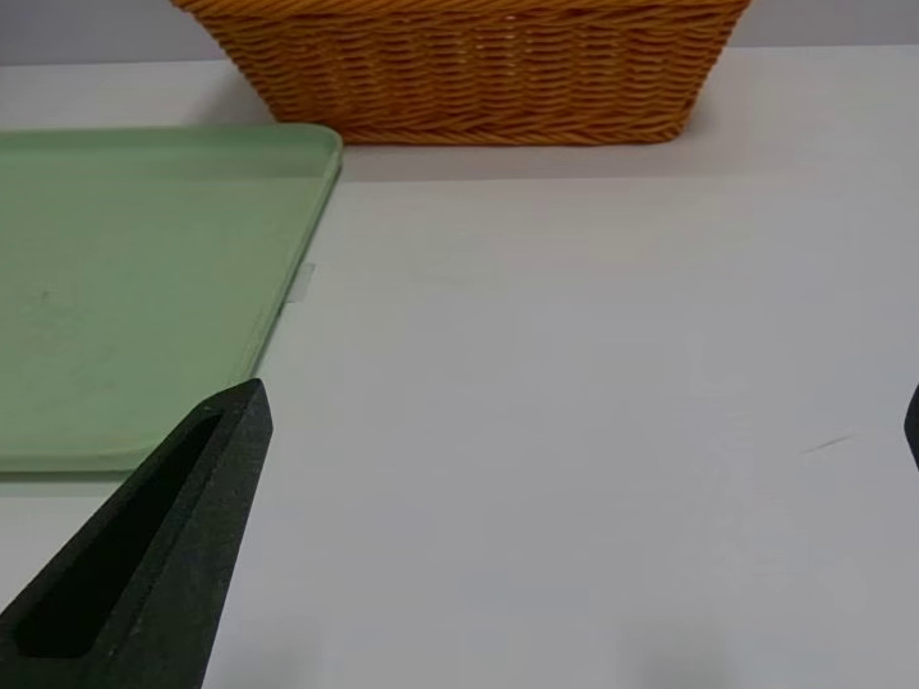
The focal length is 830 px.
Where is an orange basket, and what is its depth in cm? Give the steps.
Pixel: (431, 60)
Endpoints: (233, 60), (715, 60)
Apparent size = 715 − 233 = 482 px
True size ≈ 24.3 cm
Distance from the camera = focal length × true size ÷ apparent size = 830 × 24.3 ÷ 482 = 41.8 cm
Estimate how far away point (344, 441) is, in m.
0.28
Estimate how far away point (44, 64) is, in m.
0.61
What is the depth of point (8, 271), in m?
0.37
